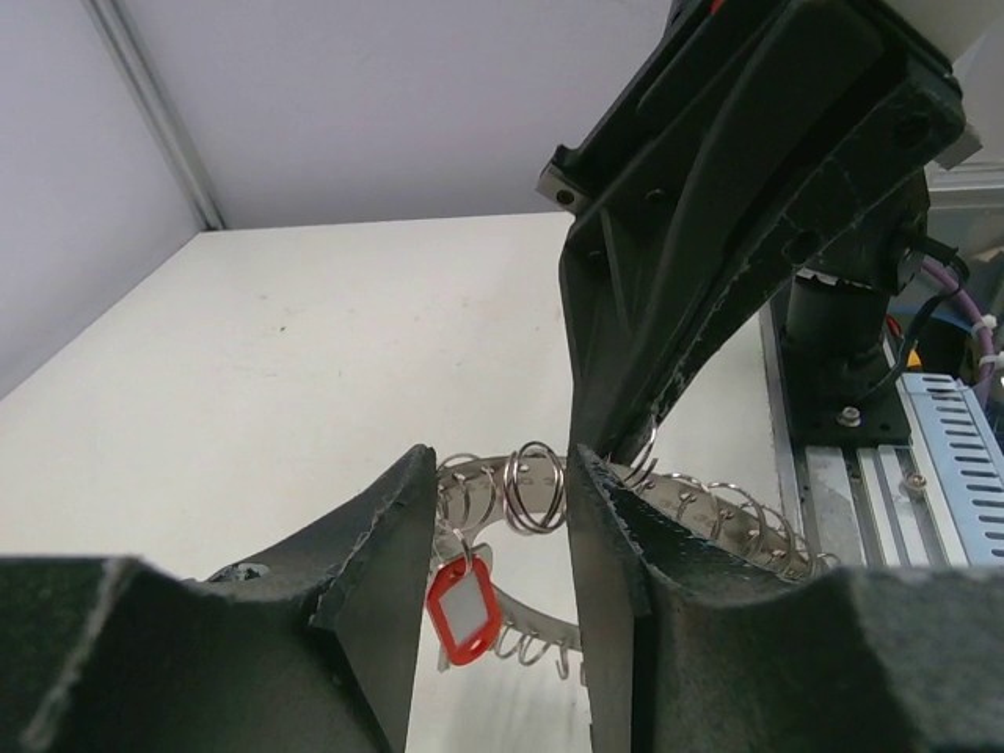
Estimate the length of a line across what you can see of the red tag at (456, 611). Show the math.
Actual span ≈ 2.0 cm
Edge pixels: (432, 620), (496, 599)
Span in pixels = √((496 - 432)² + (620 - 599)²) = 67 px
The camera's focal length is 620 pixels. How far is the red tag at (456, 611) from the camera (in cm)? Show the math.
Depth = focal length × actual span / span in pixels = 620 × 2.0 / 67 = 18.5 cm
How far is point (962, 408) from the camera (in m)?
0.402
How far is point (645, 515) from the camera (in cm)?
9.8
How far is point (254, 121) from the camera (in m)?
0.783
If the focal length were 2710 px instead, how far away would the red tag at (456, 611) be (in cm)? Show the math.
Depth = focal length × actual span / span in pixels = 2710 × 2.0 / 67 = 80.9 cm
